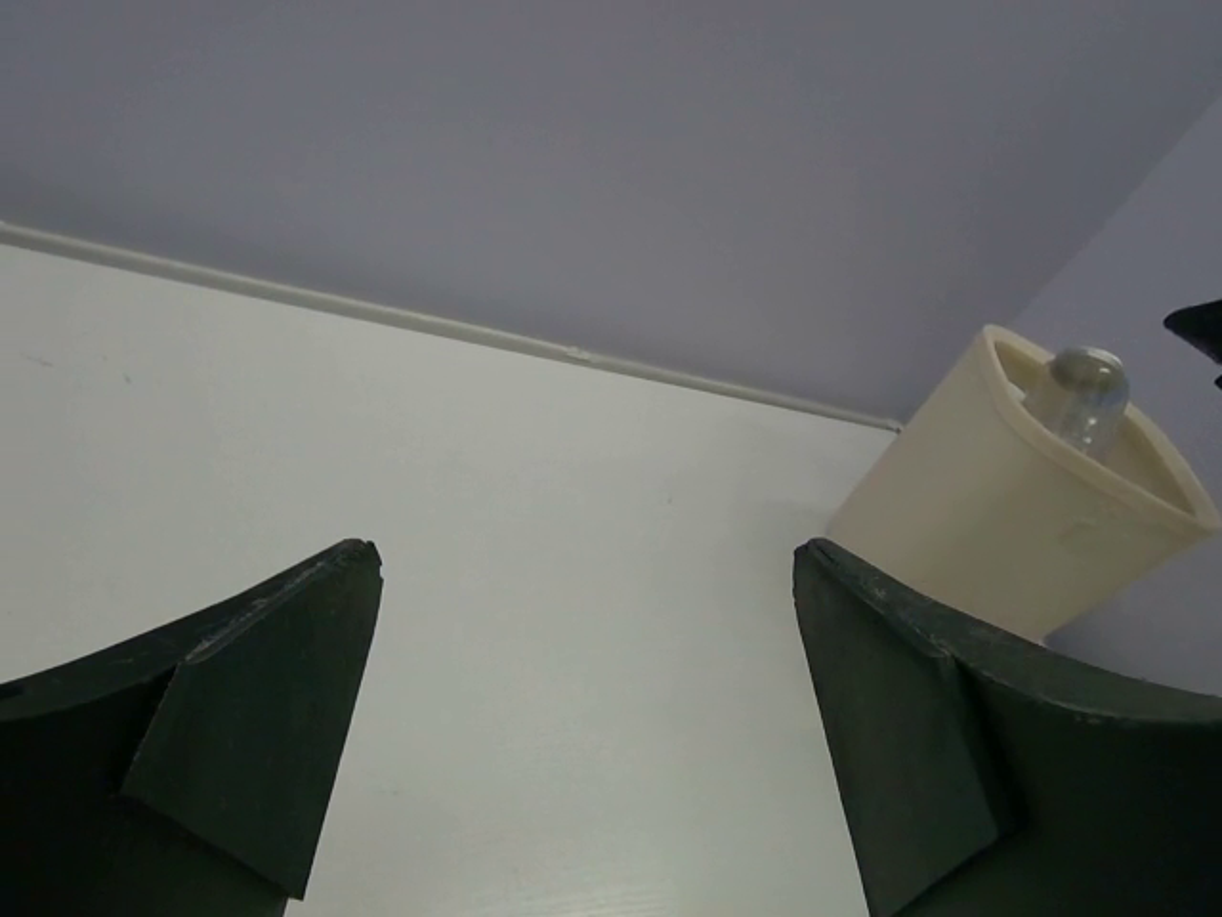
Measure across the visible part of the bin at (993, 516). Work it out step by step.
True size ~ 21.1 cm
Opposite edges: (922, 407), (1135, 578)
Size in the image = sqrt((1135 - 922)**2 + (578 - 407)**2) = 273 px
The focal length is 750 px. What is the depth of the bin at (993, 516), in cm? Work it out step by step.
Depth = focal length * true size / size in the image = 750 * 21.1 / 273 = 58.0 cm
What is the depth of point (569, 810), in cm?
46.7
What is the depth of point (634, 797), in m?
0.493
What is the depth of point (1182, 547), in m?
0.545
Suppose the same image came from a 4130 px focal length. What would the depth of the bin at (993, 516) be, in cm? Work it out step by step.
Depth = focal length * true size / size in the image = 4130 * 21.1 / 273 = 319.2 cm
